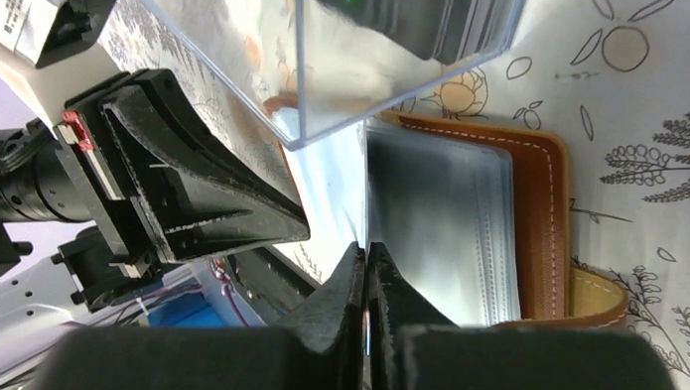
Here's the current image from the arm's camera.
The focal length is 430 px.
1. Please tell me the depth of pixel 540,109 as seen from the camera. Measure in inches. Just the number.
4.2
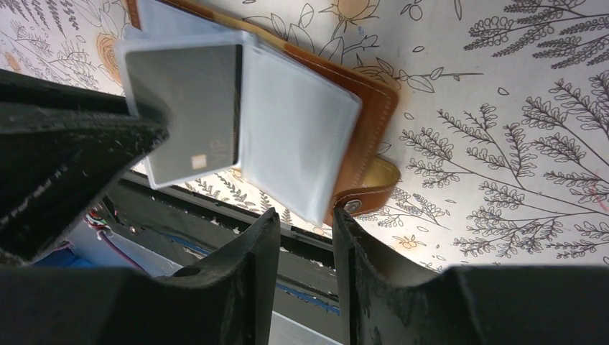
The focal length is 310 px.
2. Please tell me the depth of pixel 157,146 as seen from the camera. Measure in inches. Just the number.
6.1
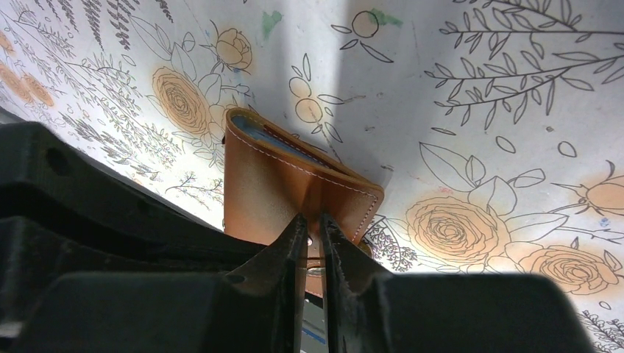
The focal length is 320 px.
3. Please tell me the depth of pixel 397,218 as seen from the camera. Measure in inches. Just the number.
5.7
